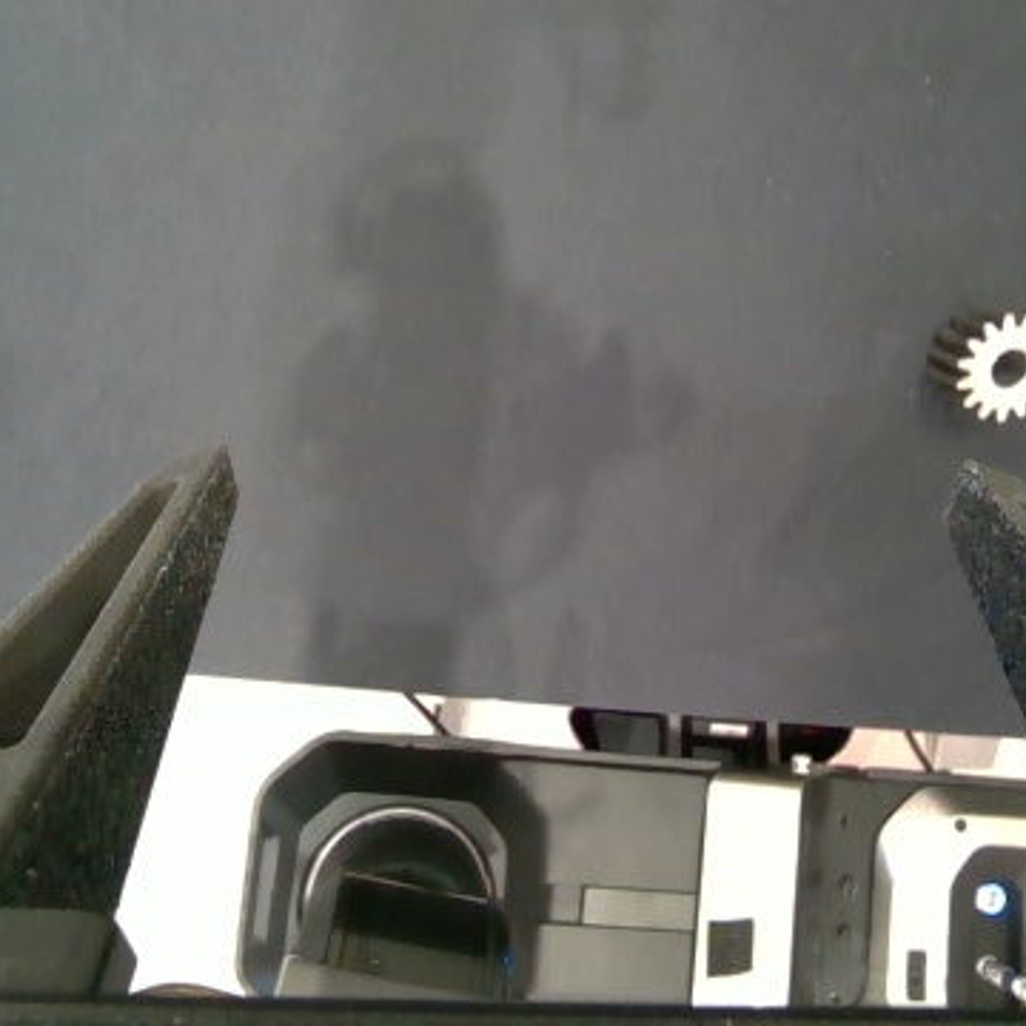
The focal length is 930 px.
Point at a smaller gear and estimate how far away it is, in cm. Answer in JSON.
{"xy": [993, 357], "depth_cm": 35.4}
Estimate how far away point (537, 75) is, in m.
0.33
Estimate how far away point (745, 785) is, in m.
0.49
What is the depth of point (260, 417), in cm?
37.0
